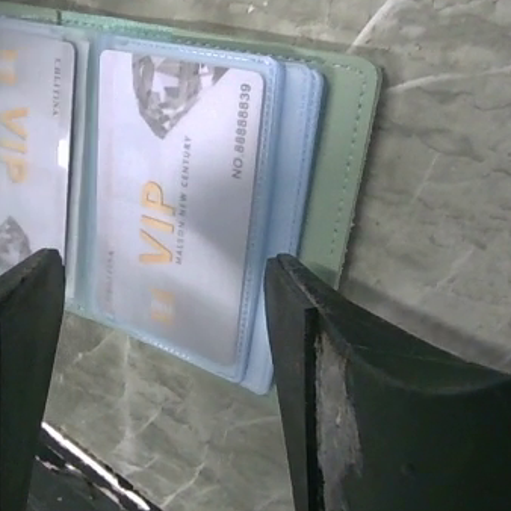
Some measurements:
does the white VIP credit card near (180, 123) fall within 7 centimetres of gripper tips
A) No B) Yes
B) Yes
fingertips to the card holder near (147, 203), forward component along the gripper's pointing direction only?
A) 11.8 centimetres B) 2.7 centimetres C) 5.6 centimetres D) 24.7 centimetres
B) 2.7 centimetres
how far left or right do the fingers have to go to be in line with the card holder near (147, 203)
left 0.9 centimetres
